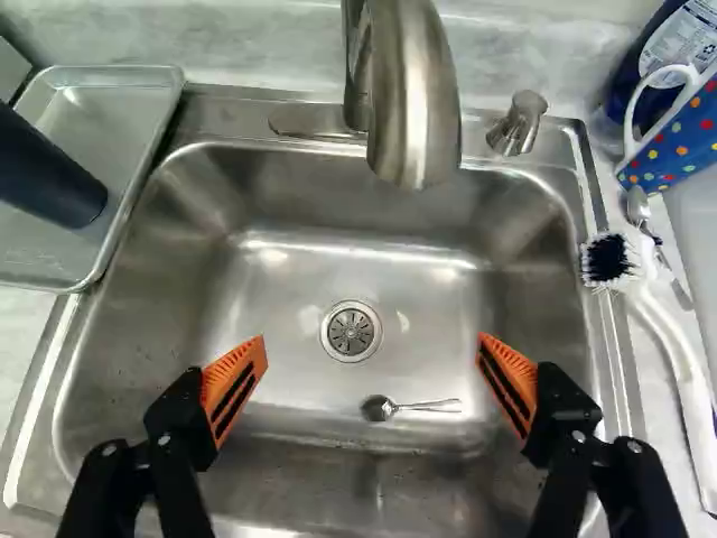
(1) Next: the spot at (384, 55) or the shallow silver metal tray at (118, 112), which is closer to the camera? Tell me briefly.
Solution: That would be the spot at (384, 55).
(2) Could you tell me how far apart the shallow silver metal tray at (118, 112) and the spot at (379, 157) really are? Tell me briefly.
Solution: Roughly 0.457 metres.
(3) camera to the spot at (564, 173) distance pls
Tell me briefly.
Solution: Looks like 0.351 metres.
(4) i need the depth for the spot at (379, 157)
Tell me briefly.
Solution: Somewhere near 0.137 metres.
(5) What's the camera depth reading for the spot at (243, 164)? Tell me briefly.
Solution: Depth: 0.380 metres.
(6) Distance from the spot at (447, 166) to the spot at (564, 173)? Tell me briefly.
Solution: I'd say 0.317 metres.
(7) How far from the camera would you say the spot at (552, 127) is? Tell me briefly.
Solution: Looks like 0.374 metres.
